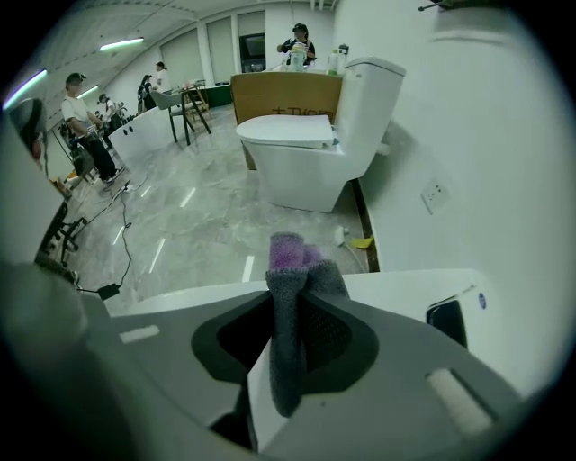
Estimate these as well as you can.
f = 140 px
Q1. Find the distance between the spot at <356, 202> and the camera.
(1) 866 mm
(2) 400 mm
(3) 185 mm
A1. 1

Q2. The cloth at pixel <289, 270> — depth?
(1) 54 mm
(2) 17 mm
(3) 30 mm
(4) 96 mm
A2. 4

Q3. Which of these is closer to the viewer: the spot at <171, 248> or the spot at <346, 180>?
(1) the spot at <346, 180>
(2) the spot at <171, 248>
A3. 1

